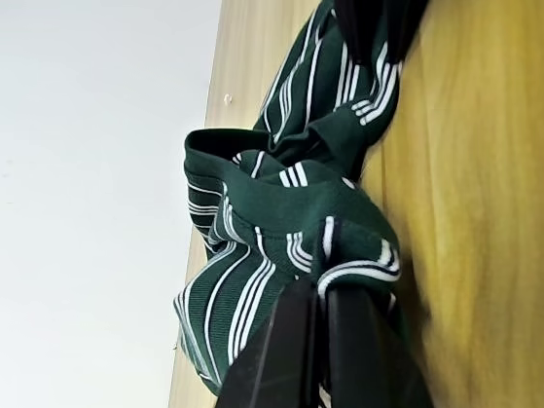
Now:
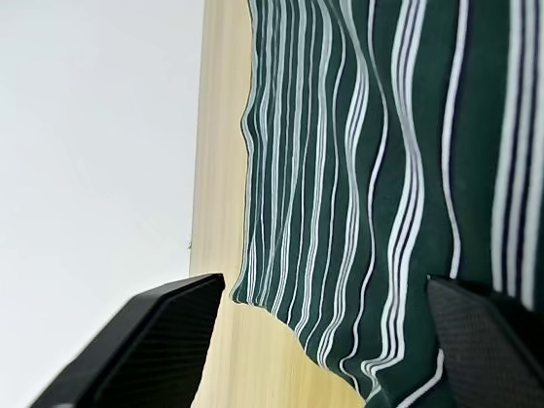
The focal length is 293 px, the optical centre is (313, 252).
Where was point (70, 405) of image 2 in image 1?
on the gripper
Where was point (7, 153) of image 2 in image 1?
out of view
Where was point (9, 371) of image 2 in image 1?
out of view
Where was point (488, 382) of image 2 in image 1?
on the gripper
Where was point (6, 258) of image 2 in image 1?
out of view
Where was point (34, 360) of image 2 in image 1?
out of view
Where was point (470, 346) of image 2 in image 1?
on the gripper
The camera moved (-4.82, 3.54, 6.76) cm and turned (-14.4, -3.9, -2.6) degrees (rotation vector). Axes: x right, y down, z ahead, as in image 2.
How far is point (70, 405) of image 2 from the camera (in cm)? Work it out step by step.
Match in image 1: it moves with the camera, so can't triangulate
Depth by eye ≈ 4.6 cm
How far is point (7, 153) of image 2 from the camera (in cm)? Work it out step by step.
Match in image 1: out of view, so can't triangulate
Depth by eye ≈ 54.4 cm
